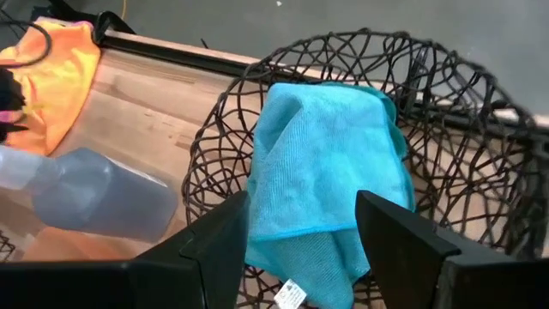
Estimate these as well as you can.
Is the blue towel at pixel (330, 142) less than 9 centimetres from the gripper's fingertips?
no
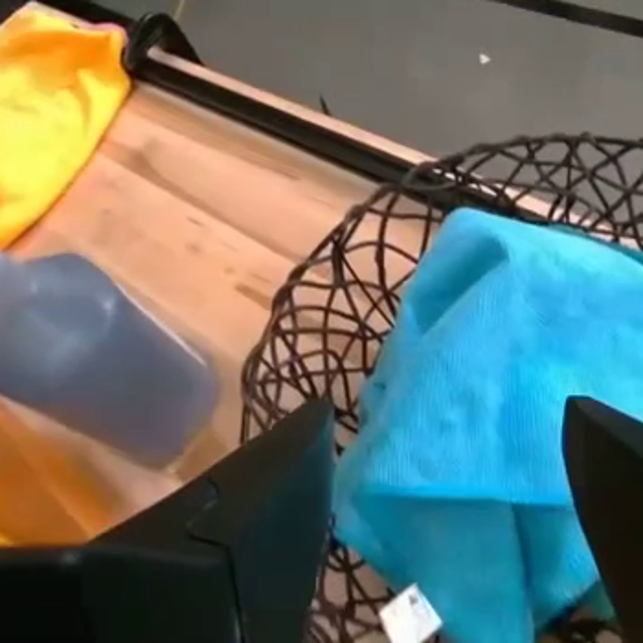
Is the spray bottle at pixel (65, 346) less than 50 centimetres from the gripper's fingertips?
yes
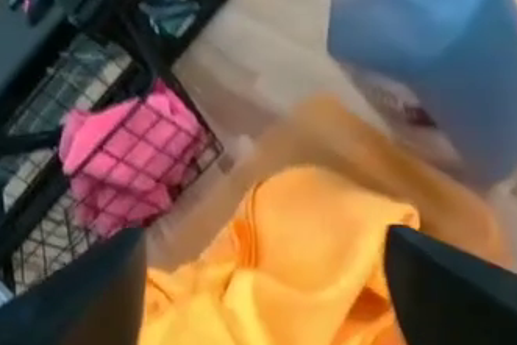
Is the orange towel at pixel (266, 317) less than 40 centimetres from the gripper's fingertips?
yes
